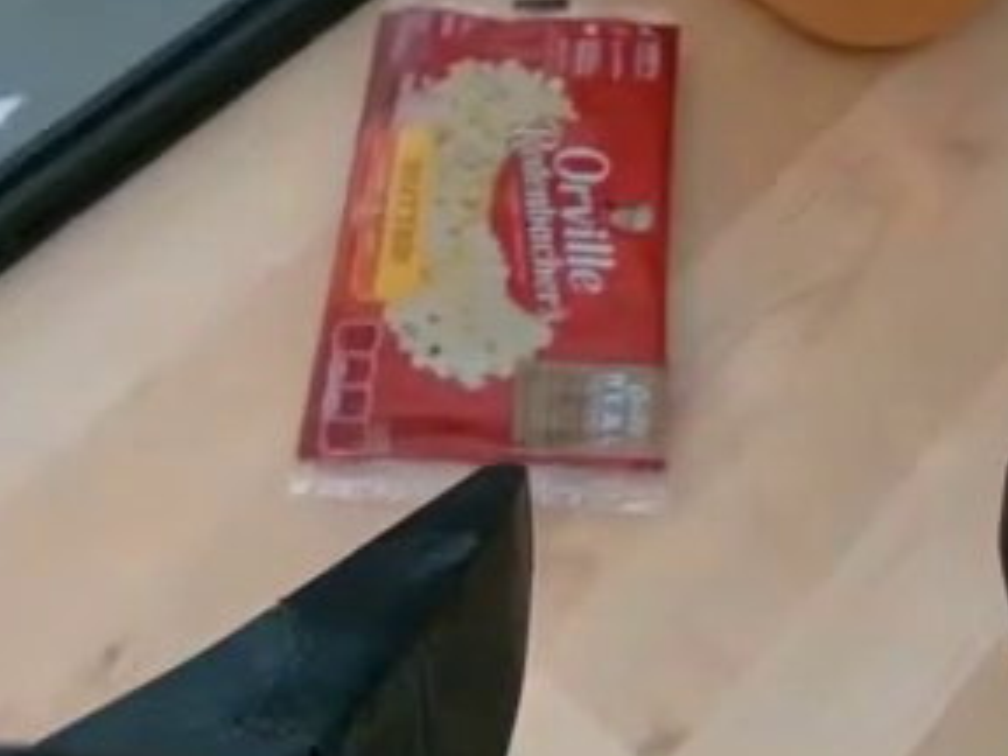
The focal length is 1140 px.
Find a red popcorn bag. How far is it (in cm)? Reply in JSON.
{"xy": [491, 344], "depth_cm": 33.1}
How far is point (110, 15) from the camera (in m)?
1.478
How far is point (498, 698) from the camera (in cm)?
9.2
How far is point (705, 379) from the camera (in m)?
0.341
